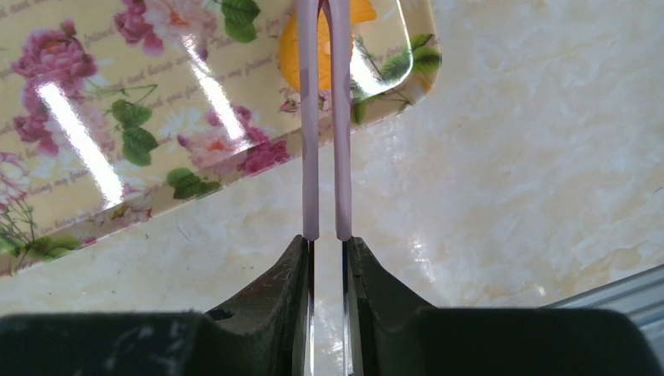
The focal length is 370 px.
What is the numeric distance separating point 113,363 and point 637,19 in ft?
0.973

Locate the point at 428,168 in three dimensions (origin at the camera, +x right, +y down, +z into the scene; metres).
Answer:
(0.064, -0.012, 0.238)

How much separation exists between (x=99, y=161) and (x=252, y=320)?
0.591 feet

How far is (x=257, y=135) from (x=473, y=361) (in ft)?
0.629

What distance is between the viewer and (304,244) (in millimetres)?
131

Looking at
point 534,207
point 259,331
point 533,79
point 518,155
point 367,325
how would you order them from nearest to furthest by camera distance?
point 259,331 → point 367,325 → point 533,79 → point 518,155 → point 534,207

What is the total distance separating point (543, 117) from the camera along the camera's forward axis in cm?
23.3

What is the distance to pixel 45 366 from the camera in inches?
1.21

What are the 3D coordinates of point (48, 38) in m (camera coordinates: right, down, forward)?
(-0.132, -0.070, 0.173)

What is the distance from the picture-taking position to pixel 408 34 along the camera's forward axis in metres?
0.196

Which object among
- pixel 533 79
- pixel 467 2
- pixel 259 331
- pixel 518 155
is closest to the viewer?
pixel 259 331

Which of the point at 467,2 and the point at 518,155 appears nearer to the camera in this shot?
the point at 467,2

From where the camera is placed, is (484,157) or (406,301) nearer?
(406,301)

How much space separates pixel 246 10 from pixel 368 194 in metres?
0.128

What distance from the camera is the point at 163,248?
0.774ft

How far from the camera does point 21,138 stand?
0.191m

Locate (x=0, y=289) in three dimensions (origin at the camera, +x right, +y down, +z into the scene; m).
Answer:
(-0.207, 0.063, 0.232)

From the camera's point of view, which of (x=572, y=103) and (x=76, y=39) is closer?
(x=76, y=39)

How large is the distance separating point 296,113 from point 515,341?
187mm

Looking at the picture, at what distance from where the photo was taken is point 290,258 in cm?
11.4

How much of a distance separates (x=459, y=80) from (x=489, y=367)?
21.0 cm

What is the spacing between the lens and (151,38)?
17.9cm

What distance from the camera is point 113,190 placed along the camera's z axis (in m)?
0.211
